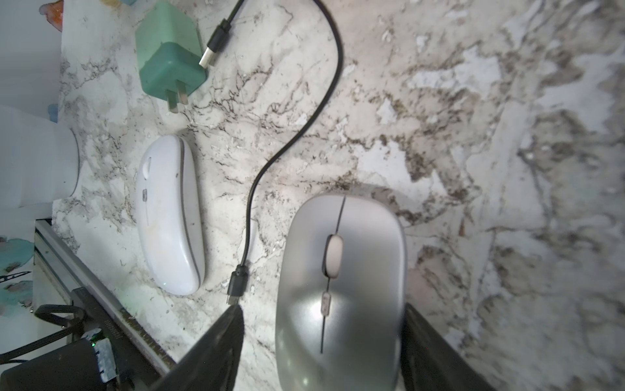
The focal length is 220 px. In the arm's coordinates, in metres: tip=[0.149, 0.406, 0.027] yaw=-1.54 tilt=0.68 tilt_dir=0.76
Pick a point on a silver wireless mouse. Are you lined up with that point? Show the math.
Silver wireless mouse: at (340, 271)
Where the gripper would land, going straight down: (315, 319)
Gap right in the image ≈ 0.013 m
Gap up in the image ≈ 0.022 m
Image right, in the arm's axes = (cos(yaw), sin(yaw)) = (cos(-1.54), sin(-1.54)) = (0.031, -1.000)
Image up, in the arm's axes = (-sin(yaw), cos(yaw)) = (1.000, 0.031)
Move = gap right × image right + gap up × image up = 0.013 × (0.031, -1.000) + 0.022 × (1.000, 0.031) = (0.022, -0.012) m
New position = tip + move = (0.149, 0.406) + (0.022, -0.012) = (0.171, 0.394) m
Distance to move = √(0.022² + (-0.012)²) = 0.025 m
Lined up (within 0.02 m)? 0.025 ≥ 0.02, so no
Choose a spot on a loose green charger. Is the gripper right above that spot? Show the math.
Loose green charger: at (169, 64)
Where the gripper would land, going straight down: (315, 319)
Gap right in the image ≈ -0.102 m
Gap up in the image ≈ 0.128 m
Image right, in the arm's axes = (cos(yaw), sin(yaw)) = (cos(-1.54), sin(-1.54)) = (0.031, -1.000)
Image up, in the arm's axes = (-sin(yaw), cos(yaw)) = (1.000, 0.031)
Move = gap right × image right + gap up × image up = -0.102 × (0.031, -1.000) + 0.128 × (1.000, 0.031) = (0.125, 0.106) m
New position = tip + move = (0.149, 0.406) + (0.125, 0.106) = (0.274, 0.512) m
Distance to move = √(0.125² + 0.106²) = 0.164 m
Lined up (within 0.02 m)? 0.164 ≥ 0.02, so no
